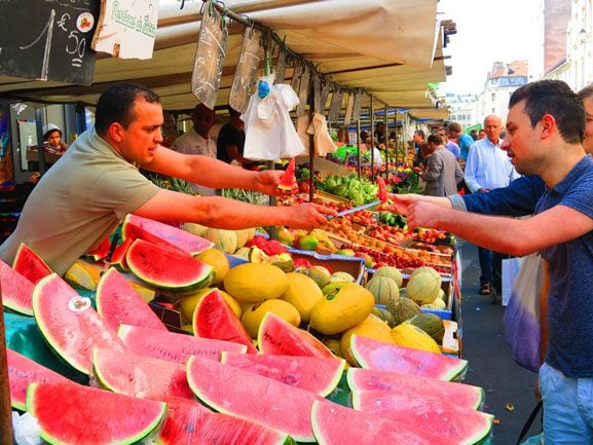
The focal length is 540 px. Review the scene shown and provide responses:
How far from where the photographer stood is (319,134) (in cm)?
706

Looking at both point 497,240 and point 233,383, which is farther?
point 497,240

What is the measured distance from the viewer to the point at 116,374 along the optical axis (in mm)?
1485

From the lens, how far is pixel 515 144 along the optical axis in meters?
2.21

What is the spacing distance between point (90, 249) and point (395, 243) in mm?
4981

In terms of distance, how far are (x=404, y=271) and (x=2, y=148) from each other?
369 inches

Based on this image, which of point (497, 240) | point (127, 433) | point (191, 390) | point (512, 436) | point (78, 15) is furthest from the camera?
point (512, 436)

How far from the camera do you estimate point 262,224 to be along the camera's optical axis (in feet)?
8.03

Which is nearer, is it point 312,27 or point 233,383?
point 233,383

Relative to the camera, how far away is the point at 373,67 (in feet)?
25.3

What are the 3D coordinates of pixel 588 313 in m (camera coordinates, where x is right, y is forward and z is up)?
(1.12, 2.09, -0.35)

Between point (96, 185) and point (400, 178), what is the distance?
13.7m

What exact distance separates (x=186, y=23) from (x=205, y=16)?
33 cm

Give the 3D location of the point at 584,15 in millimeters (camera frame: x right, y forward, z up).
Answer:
(24566, 46399, 17645)

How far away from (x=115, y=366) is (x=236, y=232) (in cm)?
296

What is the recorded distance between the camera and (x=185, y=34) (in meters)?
3.96

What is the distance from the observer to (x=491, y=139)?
7.89 metres

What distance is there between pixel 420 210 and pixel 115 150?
4.75 ft

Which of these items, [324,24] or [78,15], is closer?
[78,15]

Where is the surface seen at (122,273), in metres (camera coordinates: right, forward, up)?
(-0.79, 2.41, -0.23)

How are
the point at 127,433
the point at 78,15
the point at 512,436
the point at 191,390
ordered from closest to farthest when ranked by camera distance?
the point at 127,433 → the point at 191,390 → the point at 78,15 → the point at 512,436

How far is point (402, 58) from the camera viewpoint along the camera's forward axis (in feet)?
14.9

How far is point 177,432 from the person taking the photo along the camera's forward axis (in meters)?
1.31
